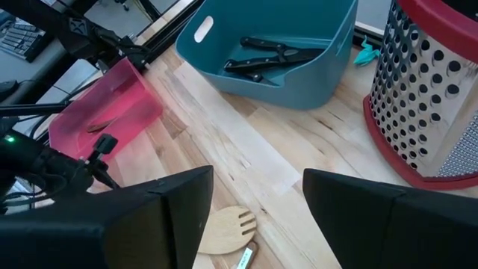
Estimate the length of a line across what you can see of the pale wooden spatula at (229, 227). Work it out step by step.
Physical size ≈ 6.8 cm
Endpoints: (223, 253), (236, 205)
Apparent size = √((236 − 223)² + (253 − 205)²) = 50 px
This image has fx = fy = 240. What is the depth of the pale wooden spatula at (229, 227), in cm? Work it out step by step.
Depth = focal length × physical size ÷ apparent size = 240 × 6.8 ÷ 50 = 32.6 cm
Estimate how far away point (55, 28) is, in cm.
52.6
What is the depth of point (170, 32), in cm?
67.1
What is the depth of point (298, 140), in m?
0.374
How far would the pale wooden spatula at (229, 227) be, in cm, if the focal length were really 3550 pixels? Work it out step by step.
Depth = focal length × physical size ÷ apparent size = 3550 × 6.8 ÷ 50 = 482.8 cm
